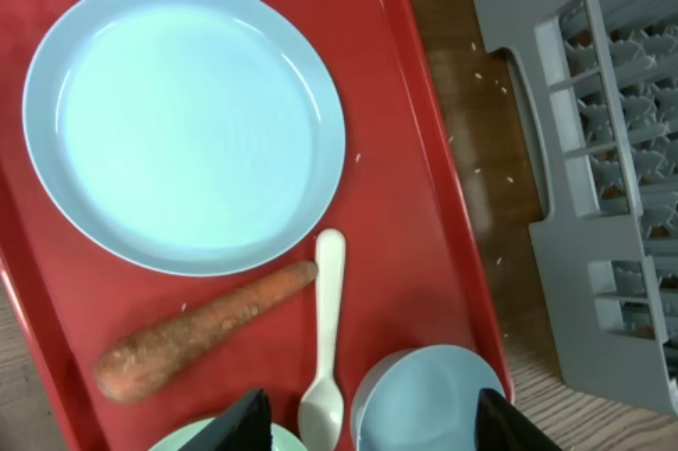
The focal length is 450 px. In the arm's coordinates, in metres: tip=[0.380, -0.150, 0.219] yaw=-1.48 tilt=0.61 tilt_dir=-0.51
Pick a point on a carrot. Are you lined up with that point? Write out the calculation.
Carrot: at (135, 368)
Going straight down, the gripper lands at: (255, 314)
Gap right in the image ≈ -0.067 m
Gap up in the image ≈ -0.026 m
Image right, in the arm's axes = (cos(yaw), sin(yaw)) = (cos(-1.48), sin(-1.48)) = (0.091, -0.996)
Image up, in the arm's axes = (-sin(yaw), cos(yaw)) = (0.996, 0.091)
Move = gap right × image right + gap up × image up = -0.067 × (0.091, -0.996) + (-0.026) × (0.996, 0.091) = (-0.032, 0.064) m
New position = tip + move = (0.380, -0.150) + (-0.032, 0.064) = (0.348, -0.086) m
Length of the move = √((-0.032)² + 0.064²) = 0.072 m
Lined up (within 0.02 m)? 0.072 ≥ 0.02, so no
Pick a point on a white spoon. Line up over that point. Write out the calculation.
White spoon: at (322, 409)
Going straight down, the gripper lands at: (255, 314)
Gap right in the image ≈ 0.049 m
Gap up in the image ≈ -0.070 m
Image right, in the arm's axes = (cos(yaw), sin(yaw)) = (cos(-1.48), sin(-1.48)) = (0.091, -0.996)
Image up, in the arm's axes = (-sin(yaw), cos(yaw)) = (0.996, 0.091)
Move = gap right × image right + gap up × image up = 0.049 × (0.091, -0.996) + (-0.070) × (0.996, 0.091) = (-0.065, -0.055) m
New position = tip + move = (0.380, -0.150) + (-0.065, -0.055) = (0.315, -0.205) m
Length of the move = √((-0.065)² + (-0.055)²) = 0.085 m
Lined up to begin with (within 0.02 m)? 0.085 ≥ 0.02, so no
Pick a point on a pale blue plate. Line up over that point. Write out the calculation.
Pale blue plate: at (185, 124)
Going straight down, the gripper lands at: (255, 314)
Gap right in the image ≈ -0.044 m
Gap up in the image ≈ 0.123 m
Image right, in the arm's axes = (cos(yaw), sin(yaw)) = (cos(-1.48), sin(-1.48)) = (0.091, -0.996)
Image up, in the arm's axes = (-sin(yaw), cos(yaw)) = (0.996, 0.091)
Move = gap right × image right + gap up × image up = -0.044 × (0.091, -0.996) + 0.123 × (0.996, 0.091) = (0.119, 0.055) m
New position = tip + move = (0.380, -0.150) + (0.119, 0.055) = (0.499, -0.095) m
Length of the move = √(0.119² + 0.055²) = 0.131 m
Lined up to begin with (within 0.02 m)? 0.131 ≥ 0.02, so no
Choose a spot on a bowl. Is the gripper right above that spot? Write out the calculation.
Bowl: at (414, 405)
Going straight down, the gripper lands at: (255, 314)
Gap right in the image ≈ 0.119 m
Gap up in the image ≈ -0.073 m
Image right, in the arm's axes = (cos(yaw), sin(yaw)) = (cos(-1.48), sin(-1.48)) = (0.091, -0.996)
Image up, in the arm's axes = (-sin(yaw), cos(yaw)) = (0.996, 0.091)
Move = gap right × image right + gap up × image up = 0.119 × (0.091, -0.996) + (-0.073) × (0.996, 0.091) = (-0.062, -0.125) m
New position = tip + move = (0.380, -0.150) + (-0.062, -0.125) = (0.318, -0.275) m
Length of the move = √((-0.062)² + (-0.125)²) = 0.140 m
Lined up (within 0.02 m)? 0.140 ≥ 0.02, so no
